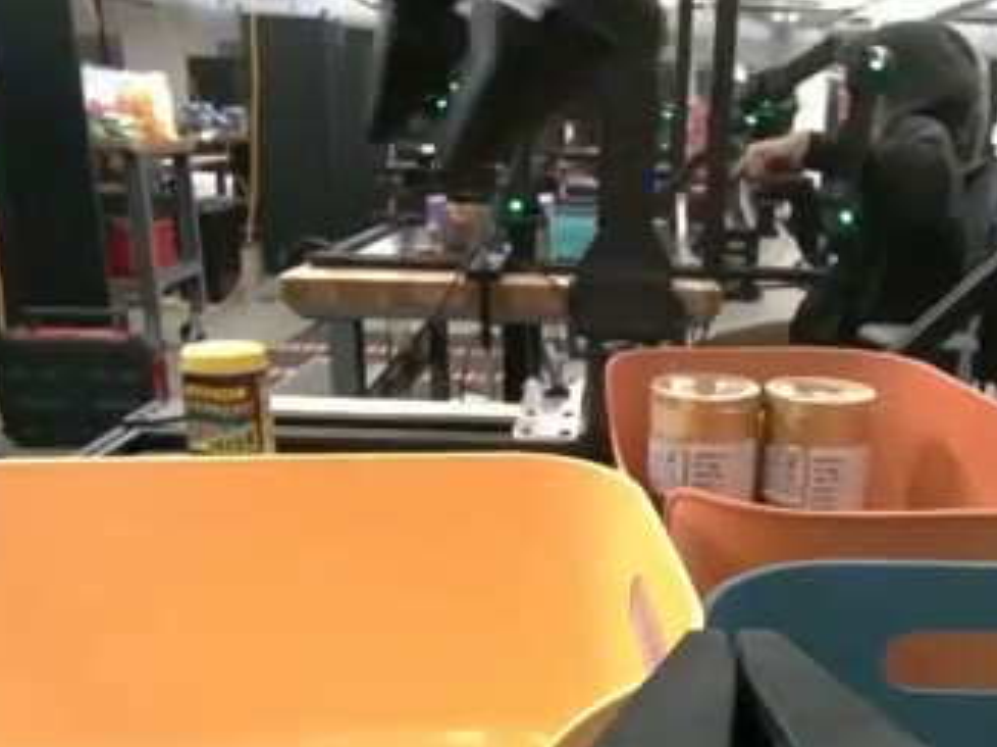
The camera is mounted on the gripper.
1. In gripper-forward terms, how far away is the tan-lidded jar at (698, 402) from the tips in centimetres? Just the number.
41.8
